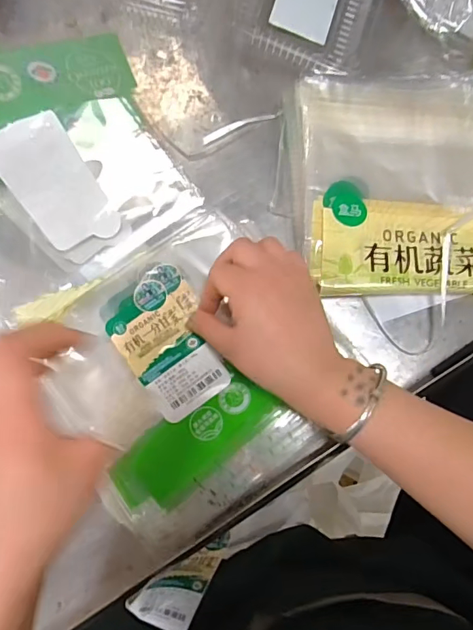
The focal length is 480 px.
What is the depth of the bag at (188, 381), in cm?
38.9
